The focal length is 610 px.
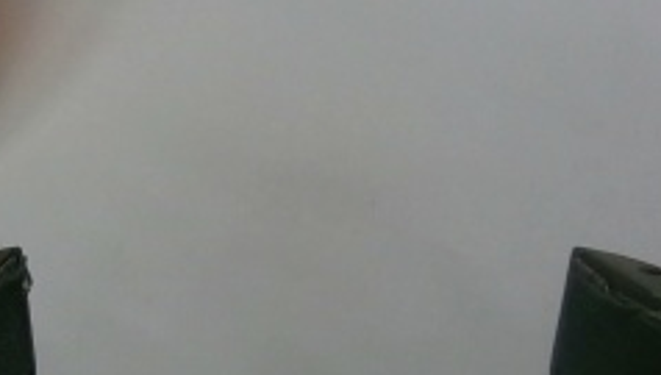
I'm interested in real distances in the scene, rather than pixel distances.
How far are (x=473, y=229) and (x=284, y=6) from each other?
12.1cm

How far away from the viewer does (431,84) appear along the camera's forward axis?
234 mm

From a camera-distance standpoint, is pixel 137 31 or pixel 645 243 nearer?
pixel 645 243

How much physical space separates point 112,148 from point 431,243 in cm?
10.8

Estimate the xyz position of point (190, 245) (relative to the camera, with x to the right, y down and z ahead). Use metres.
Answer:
(-0.042, 0.018, 0.178)

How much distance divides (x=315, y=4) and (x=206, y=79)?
0.06 meters

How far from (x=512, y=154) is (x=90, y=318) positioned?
148 millimetres

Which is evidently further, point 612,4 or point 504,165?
point 612,4

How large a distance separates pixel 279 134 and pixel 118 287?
3.04 inches

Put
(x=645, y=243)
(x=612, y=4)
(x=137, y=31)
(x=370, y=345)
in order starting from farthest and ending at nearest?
(x=612, y=4), (x=137, y=31), (x=645, y=243), (x=370, y=345)

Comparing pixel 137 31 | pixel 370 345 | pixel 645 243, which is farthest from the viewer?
pixel 137 31

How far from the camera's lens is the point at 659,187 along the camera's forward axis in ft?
0.71

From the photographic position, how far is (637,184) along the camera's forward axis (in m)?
0.21

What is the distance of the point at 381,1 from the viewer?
26.1 centimetres

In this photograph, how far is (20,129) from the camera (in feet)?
0.64

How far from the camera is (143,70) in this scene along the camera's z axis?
221 mm

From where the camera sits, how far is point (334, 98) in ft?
0.73

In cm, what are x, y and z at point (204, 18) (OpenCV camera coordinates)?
(-5.1, -6.7, 24.3)

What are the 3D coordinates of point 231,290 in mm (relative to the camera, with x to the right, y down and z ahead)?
(-29, 30, 171)

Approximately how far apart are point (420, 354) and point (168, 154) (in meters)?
0.10

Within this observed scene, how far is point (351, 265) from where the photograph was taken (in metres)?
0.18

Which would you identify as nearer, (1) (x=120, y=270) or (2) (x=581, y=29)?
(1) (x=120, y=270)

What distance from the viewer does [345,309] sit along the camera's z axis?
172 millimetres
